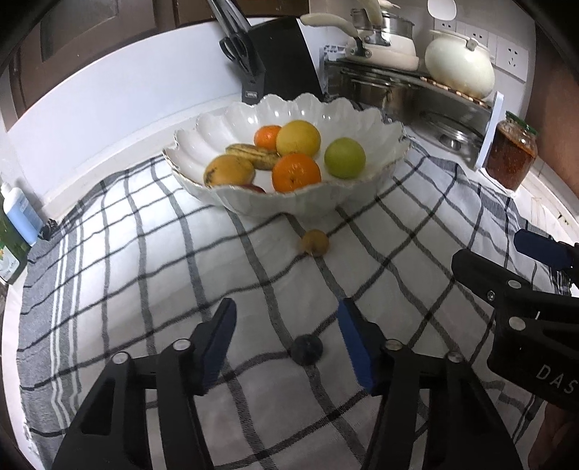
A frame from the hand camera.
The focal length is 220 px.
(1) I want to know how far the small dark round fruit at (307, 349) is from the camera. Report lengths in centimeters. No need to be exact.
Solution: Looks like 13cm.
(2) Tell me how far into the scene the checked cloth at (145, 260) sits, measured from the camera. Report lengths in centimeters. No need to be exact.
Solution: The checked cloth at (145, 260) sits about 20cm away.
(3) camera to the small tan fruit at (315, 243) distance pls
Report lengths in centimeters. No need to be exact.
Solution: It's roughly 18cm from the lens.
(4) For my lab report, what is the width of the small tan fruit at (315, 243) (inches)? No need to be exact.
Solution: Probably around 1in.
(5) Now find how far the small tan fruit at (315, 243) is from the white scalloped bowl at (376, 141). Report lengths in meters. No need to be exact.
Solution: About 0.18m.
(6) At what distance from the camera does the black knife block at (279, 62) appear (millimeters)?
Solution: About 291mm from the camera.
